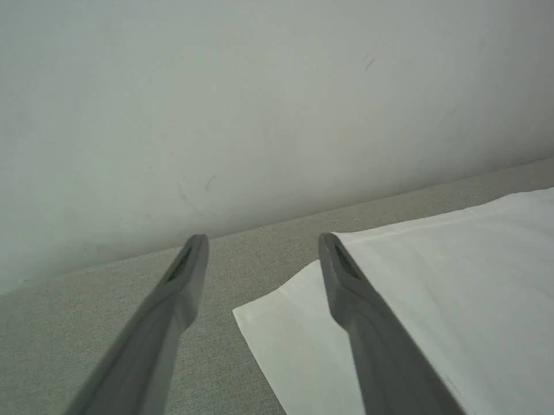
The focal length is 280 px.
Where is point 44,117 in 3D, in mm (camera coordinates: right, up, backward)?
(-215, 83, -252)

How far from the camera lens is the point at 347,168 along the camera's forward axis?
39.5 cm

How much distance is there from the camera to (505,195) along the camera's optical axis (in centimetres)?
36.5

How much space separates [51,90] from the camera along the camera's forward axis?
236 mm

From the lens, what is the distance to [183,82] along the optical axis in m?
0.26

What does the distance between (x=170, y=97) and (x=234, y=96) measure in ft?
0.20

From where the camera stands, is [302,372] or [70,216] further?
[70,216]

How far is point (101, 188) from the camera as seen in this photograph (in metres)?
0.33

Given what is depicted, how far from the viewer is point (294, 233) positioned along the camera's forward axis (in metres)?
0.34

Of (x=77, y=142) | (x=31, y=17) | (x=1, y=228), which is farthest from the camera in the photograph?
(x=1, y=228)

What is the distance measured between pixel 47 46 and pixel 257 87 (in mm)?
175

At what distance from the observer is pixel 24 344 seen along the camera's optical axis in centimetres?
25.7

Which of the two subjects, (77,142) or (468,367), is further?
(77,142)

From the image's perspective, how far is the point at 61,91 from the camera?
23.9cm

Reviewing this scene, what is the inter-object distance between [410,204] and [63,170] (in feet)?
1.34

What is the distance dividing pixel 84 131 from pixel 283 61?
8.04 inches

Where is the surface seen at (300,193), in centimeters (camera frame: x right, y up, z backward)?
(3.4, 2.1, -41.4)

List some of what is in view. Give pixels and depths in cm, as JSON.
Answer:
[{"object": "white wall", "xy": [195, 104], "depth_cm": 27.7}, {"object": "garment", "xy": [484, 299], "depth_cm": 25.4}]
